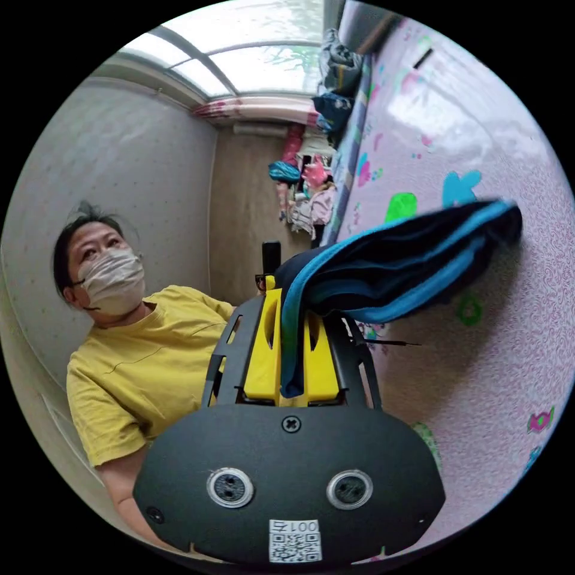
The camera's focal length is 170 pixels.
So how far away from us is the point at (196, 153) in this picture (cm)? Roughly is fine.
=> I'd estimate 248 cm.
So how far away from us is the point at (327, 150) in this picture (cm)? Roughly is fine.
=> I'd estimate 248 cm.
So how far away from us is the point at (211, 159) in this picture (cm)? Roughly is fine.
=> I'd estimate 301 cm.
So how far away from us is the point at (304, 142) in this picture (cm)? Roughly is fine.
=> I'd estimate 268 cm.
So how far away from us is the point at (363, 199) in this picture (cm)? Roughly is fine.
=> I'd estimate 89 cm.
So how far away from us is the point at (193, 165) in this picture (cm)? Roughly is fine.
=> I'd estimate 259 cm.
